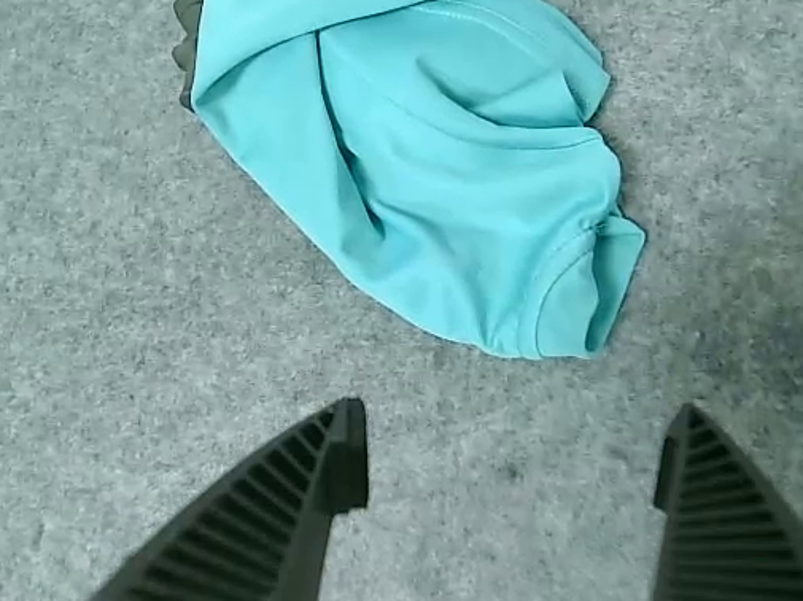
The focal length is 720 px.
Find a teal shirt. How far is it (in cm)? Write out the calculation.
Location: (428, 158)
Opposite edges: (215, 137), (600, 137)
Span in pixels = 600 - 215 = 385 px
Physical span ≈ 16.0 cm
Depth = focal length * physical span / span in pixels = 720 * 16.0 / 385 = 29.9 cm
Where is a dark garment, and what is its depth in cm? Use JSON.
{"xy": [193, 11], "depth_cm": 33.0}
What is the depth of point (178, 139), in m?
0.357
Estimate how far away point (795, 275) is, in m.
0.272
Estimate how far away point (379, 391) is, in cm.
30.0
